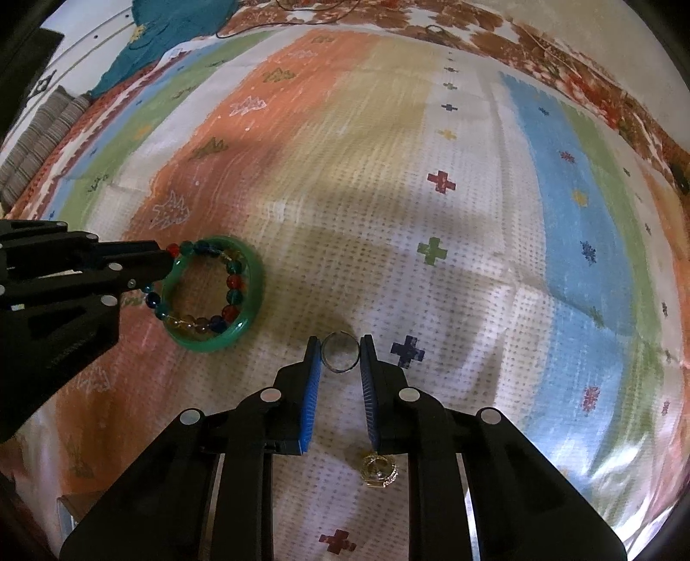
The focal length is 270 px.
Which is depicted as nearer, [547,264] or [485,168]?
[547,264]

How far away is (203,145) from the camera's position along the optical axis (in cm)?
18.8

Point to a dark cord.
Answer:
(277, 23)

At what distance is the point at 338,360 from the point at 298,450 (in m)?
0.06

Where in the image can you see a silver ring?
(341, 352)

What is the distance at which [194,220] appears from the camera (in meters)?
0.16

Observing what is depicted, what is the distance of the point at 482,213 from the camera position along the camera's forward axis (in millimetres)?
152

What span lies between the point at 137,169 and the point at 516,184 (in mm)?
336

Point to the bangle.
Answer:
(255,276)

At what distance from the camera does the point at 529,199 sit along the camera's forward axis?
0.16 meters

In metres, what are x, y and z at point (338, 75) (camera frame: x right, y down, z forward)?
(-0.007, -0.223, 0.223)

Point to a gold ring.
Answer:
[380,470]

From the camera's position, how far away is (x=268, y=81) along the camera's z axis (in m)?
0.22

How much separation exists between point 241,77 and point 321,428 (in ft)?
1.17

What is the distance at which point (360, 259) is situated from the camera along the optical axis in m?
0.14

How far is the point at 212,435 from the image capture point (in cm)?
6.1

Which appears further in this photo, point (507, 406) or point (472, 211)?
point (472, 211)

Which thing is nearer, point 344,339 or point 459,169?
point 344,339

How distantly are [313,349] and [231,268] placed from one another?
0.07 meters

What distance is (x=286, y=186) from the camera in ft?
0.54

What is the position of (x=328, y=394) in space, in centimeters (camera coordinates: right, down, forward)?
(-0.8, 5.4, 11.9)
